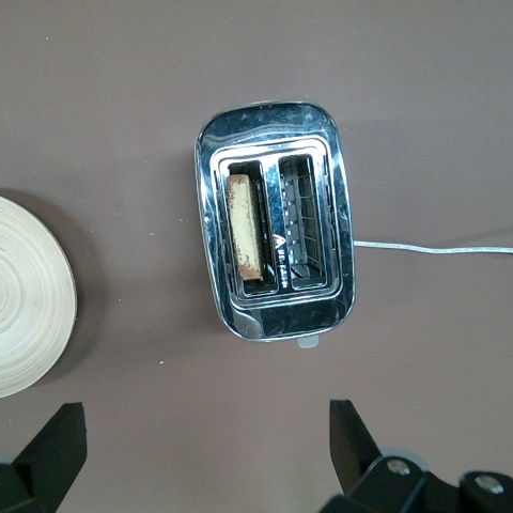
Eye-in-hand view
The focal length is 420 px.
In this image, would the toast be right or left of the toaster?
Answer:
left
fingertips past the toaster after moving the gripper 40 centimetres forward? Yes or no?
Answer:
yes
